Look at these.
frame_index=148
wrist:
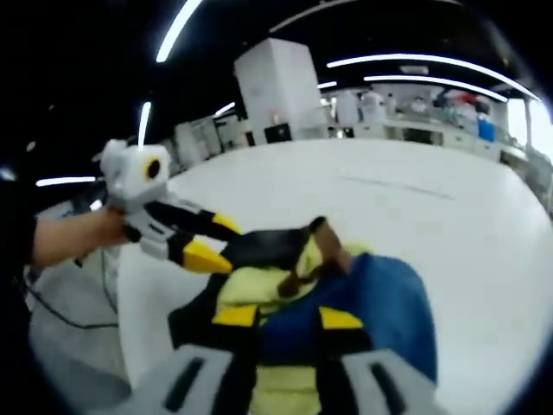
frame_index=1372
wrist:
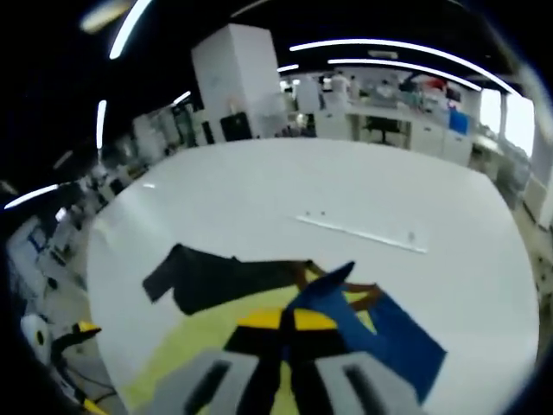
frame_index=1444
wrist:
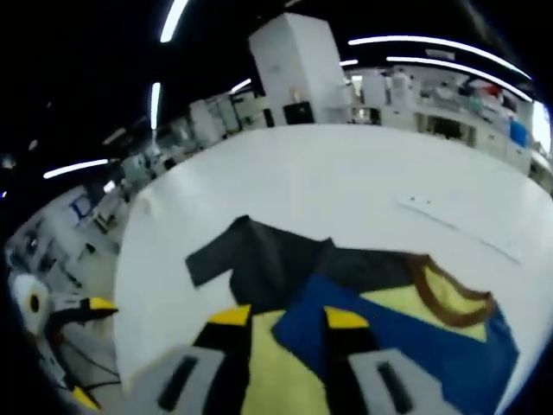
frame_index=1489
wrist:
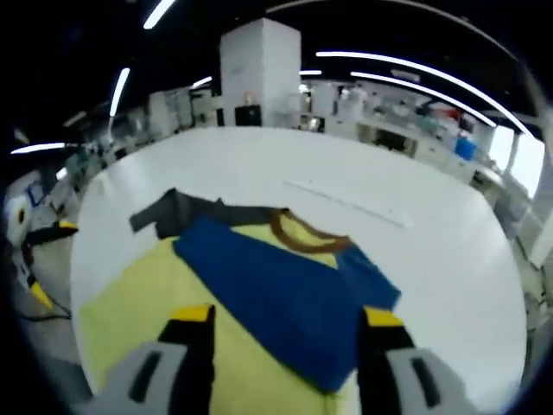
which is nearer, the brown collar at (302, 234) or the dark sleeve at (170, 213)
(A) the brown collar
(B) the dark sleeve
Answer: A
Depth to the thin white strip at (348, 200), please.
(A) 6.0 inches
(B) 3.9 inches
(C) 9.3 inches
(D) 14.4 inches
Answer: D
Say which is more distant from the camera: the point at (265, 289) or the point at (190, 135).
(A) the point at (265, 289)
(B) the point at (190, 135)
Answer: B
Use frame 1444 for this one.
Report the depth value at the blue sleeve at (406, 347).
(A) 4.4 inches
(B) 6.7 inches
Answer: A
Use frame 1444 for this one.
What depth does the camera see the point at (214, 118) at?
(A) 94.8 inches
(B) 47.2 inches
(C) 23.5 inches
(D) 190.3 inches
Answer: D
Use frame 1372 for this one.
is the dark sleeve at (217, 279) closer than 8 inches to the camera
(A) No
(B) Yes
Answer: A
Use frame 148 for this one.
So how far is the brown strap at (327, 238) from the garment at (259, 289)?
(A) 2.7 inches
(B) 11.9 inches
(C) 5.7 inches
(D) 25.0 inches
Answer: A
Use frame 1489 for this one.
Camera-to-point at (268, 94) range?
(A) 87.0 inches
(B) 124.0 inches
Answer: A
